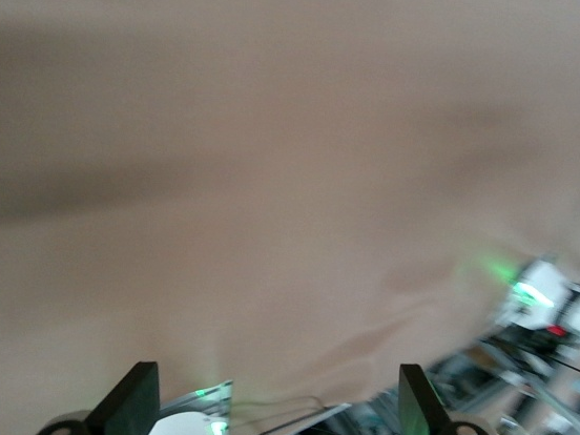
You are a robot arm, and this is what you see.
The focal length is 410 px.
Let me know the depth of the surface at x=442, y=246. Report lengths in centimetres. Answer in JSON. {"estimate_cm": 79.4}
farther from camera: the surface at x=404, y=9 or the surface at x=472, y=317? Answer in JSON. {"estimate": "surface at x=472, y=317"}
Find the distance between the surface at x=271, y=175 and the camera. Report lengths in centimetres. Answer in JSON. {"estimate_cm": 48.2}
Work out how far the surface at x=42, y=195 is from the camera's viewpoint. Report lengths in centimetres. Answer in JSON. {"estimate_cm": 35.9}
